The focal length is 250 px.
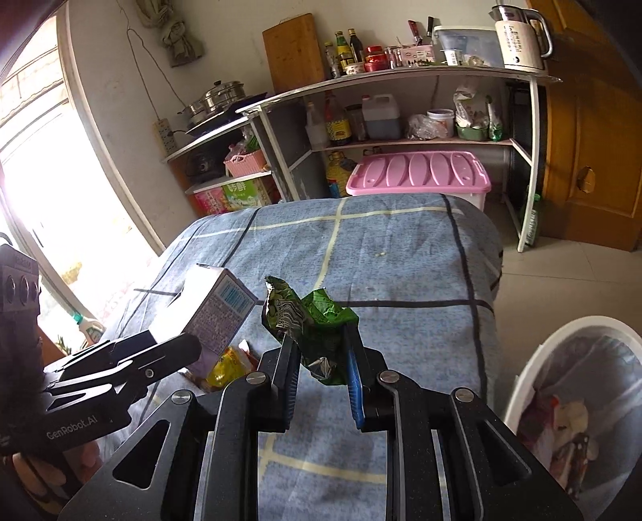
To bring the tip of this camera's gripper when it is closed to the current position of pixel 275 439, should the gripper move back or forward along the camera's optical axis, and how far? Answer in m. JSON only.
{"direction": "forward", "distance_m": 0.032}

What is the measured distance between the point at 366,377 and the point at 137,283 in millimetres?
528

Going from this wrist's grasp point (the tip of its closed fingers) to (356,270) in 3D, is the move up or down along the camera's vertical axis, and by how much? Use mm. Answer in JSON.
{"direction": "up", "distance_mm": 35}

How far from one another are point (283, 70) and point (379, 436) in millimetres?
1431

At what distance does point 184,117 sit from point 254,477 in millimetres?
1700

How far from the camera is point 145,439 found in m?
0.04

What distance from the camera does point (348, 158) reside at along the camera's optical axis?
119.5 cm

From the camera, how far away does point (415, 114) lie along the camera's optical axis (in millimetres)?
879

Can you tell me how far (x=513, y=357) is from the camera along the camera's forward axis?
54.7cm

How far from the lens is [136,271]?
5.836ft

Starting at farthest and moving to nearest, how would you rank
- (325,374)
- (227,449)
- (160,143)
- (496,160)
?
(160,143) → (496,160) → (325,374) → (227,449)

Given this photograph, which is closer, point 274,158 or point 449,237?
point 449,237

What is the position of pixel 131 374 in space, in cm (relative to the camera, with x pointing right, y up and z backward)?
(-9.5, -5.3, -8.9)

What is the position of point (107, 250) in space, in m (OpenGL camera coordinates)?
(-2.427, 0.222, -2.043)

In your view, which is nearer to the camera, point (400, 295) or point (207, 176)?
point (400, 295)

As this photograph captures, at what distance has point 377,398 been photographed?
7.3 cm

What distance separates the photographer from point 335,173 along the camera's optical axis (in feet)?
4.04

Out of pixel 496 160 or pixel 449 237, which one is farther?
pixel 496 160

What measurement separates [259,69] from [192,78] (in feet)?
1.66

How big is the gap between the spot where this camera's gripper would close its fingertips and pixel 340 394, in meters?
0.08

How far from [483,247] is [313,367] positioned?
34.4cm

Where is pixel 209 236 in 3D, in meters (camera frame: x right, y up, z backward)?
(-0.220, 0.066, -0.456)

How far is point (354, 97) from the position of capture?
0.95 meters

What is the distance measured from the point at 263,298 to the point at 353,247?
125mm

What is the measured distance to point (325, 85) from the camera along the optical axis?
2.088ft

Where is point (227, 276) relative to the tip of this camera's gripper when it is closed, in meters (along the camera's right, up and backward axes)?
(-0.060, 0.032, -0.022)

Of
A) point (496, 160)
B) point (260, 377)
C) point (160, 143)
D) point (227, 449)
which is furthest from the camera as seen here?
point (160, 143)
